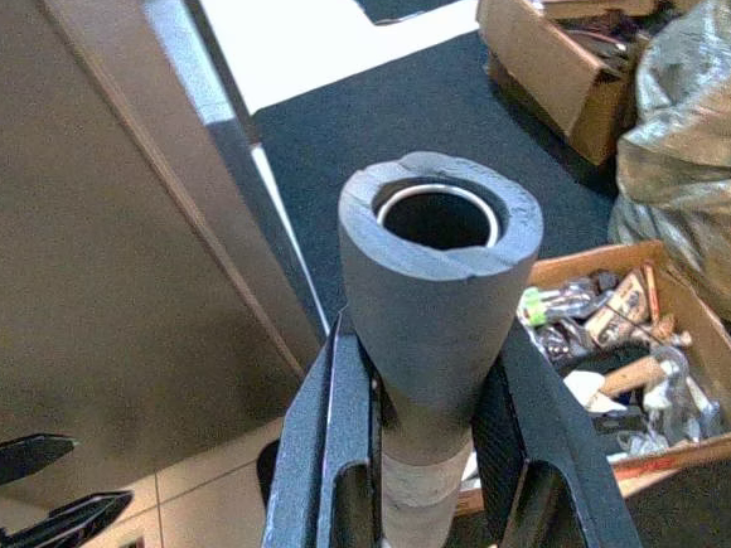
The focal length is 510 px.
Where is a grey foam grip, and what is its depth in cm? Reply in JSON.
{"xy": [431, 311], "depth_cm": 6.3}
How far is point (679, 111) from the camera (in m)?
0.718
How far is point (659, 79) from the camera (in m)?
0.854
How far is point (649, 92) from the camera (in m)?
0.867
